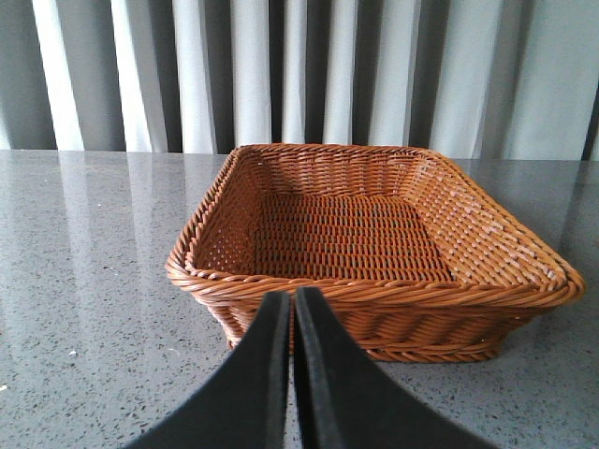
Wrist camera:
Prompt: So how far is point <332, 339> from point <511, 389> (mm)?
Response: 240

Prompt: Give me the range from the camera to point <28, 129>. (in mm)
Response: 785

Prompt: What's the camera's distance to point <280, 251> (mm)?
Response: 419

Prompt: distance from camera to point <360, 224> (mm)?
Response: 475

